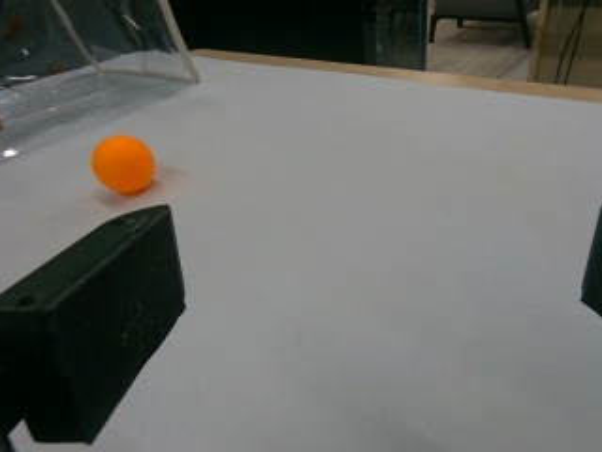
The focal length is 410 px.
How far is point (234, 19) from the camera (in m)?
1.360
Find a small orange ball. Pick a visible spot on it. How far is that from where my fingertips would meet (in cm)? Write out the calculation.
Where the fingertips would meet: at (385, 249), depth ≈ 11.2 cm
Small orange ball: at (125, 164), depth ≈ 27.8 cm
Ahead = object depth - fingertip depth = 27.8 - 11.2 = 16.6 cm
Right of the fingertips ≈ -16.4 cm
Down from the fingertips ≈ -4.8 cm
Total distance = √(ahead² + right² + down²) = √(16.6² + (-16.4)² + (-4.8)²) = 23.8 cm
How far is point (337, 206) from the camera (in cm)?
26.1
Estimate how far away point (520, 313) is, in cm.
18.0
